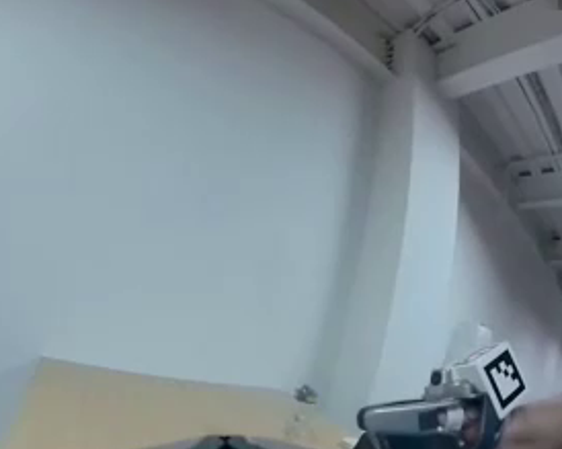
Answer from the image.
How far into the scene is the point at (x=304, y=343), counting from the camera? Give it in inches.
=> 51.8 inches from the camera.
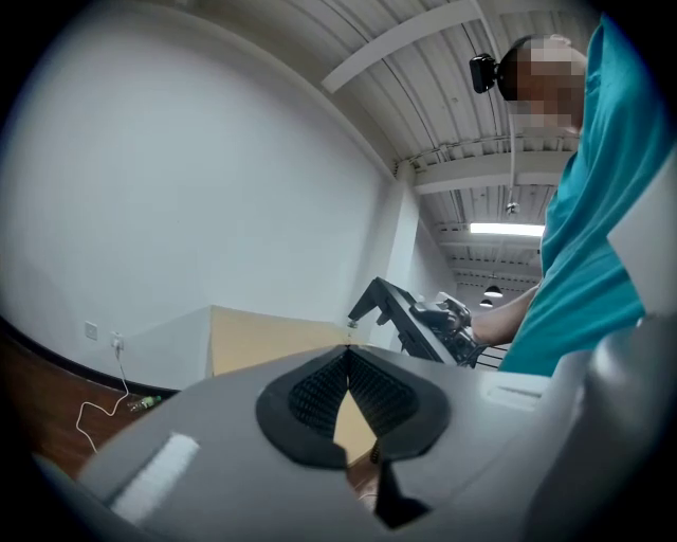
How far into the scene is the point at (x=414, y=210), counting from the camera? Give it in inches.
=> 72.4 inches from the camera.
